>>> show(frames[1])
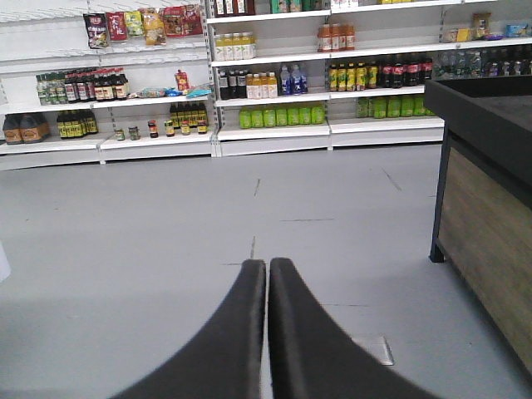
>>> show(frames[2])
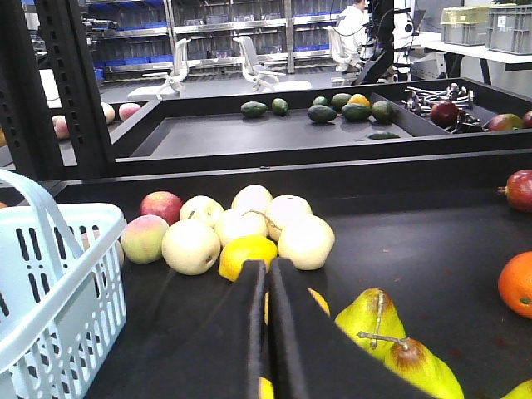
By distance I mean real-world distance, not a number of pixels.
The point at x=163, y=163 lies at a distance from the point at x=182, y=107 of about 0.7 m.
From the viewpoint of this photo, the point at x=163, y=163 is 0.9 m away.
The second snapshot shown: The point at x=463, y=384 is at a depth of 0.4 m.
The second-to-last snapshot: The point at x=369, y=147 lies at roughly 3.2 m from the camera.
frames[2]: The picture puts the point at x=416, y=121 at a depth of 1.2 m.
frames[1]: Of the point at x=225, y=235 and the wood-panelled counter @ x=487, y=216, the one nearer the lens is the wood-panelled counter @ x=487, y=216.
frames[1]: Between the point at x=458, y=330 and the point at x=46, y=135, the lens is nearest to the point at x=458, y=330.
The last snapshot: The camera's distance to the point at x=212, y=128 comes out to 1.4 m.
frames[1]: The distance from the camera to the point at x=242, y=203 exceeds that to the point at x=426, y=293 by 0.9 m.
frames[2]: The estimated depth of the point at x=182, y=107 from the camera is 1.6 m.
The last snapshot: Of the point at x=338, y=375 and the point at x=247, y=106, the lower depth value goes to the point at x=338, y=375.
